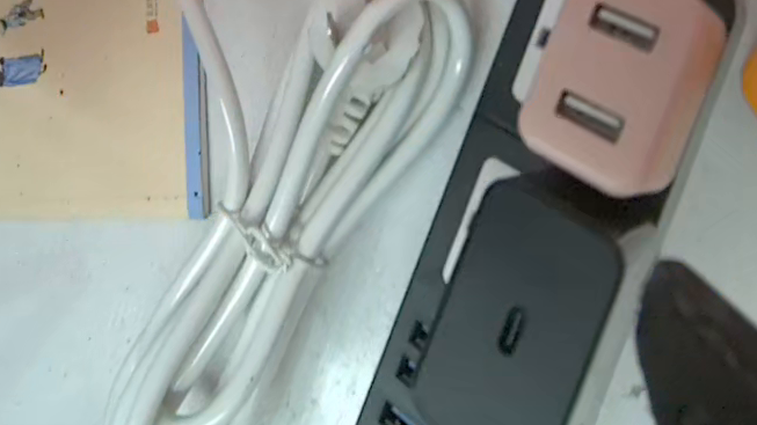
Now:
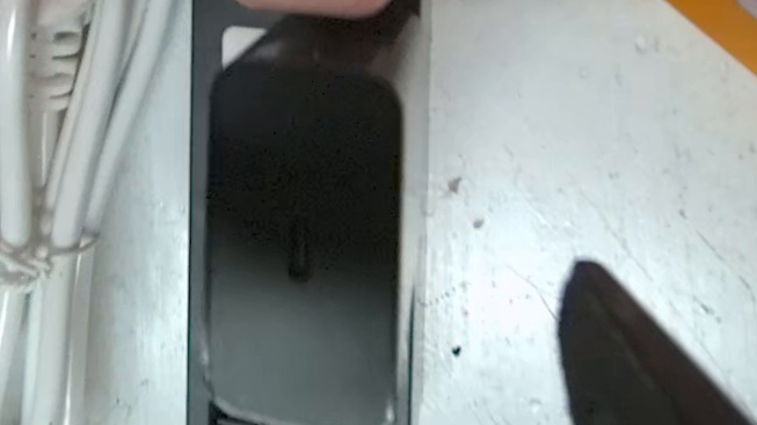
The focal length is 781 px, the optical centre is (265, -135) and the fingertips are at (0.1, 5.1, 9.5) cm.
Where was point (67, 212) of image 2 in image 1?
[314, 233]
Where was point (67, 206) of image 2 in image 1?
[316, 228]
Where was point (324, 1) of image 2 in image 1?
[587, 172]
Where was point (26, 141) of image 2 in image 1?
[307, 164]
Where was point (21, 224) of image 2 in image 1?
[281, 221]
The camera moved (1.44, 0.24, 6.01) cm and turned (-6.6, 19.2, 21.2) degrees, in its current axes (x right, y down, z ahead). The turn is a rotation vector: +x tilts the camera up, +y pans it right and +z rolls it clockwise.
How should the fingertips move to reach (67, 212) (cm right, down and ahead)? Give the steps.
In image 1: (314, 233)
Lens distortion: small, but non-square pixels can throw off triangulation
Depth ≈ 18.2 cm
Right of the camera ≈ -4.6 cm
Down from the camera ≈ 7.5 cm
Offset = (right, down, depth) − fingertips = (-4.6, 7.5, 18.2) − (0.1, 5.1, 9.5) = (-4.7, 2.4, 8.7) cm
Is that point where the fingertips would close? no
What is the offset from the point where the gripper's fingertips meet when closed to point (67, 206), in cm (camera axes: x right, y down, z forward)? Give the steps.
In image 1: (316, 228)
Lens distortion: small, but non-square pixels can throw off triangulation
Depth ≈ 18.2 cm
Right of the camera ≈ -4.6 cm
Down from the camera ≈ 7.4 cm
Offset = (right, down, depth) − fingertips = (-4.6, 7.4, 18.2) − (0.1, 5.1, 9.5) = (-4.7, 2.3, 8.7) cm
Is that point where the fingertips would close? no
